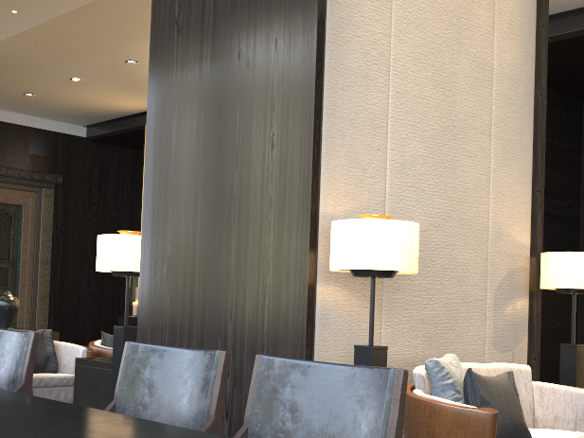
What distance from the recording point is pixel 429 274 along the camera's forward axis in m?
4.41

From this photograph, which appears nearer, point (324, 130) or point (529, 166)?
point (324, 130)

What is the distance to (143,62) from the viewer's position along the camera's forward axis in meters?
12.2

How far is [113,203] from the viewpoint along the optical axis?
1714 centimetres

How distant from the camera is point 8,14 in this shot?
9661 millimetres

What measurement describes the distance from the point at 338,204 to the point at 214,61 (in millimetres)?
1034

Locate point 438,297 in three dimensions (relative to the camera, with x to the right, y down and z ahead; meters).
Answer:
(0.77, 0.42, 4.47)

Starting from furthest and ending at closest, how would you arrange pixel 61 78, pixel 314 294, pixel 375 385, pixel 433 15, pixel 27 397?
pixel 61 78
pixel 433 15
pixel 314 294
pixel 27 397
pixel 375 385

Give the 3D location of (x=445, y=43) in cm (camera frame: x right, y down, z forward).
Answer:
(82, -94, 460)

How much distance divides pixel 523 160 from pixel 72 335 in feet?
41.9

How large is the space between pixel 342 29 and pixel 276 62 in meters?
0.34

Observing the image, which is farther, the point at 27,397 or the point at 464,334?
the point at 464,334

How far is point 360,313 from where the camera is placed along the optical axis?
3993 millimetres

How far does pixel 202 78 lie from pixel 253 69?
0.39m

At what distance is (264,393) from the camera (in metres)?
2.06

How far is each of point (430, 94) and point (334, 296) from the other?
1.29 metres

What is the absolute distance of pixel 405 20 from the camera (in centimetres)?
435

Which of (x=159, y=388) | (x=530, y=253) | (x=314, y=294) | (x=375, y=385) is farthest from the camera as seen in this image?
(x=530, y=253)

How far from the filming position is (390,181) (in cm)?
421

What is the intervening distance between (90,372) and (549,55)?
725 centimetres

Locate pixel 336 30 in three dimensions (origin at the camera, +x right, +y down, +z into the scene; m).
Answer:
(0.20, -0.87, 3.96)

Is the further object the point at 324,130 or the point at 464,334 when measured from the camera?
the point at 464,334

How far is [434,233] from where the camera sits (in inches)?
176
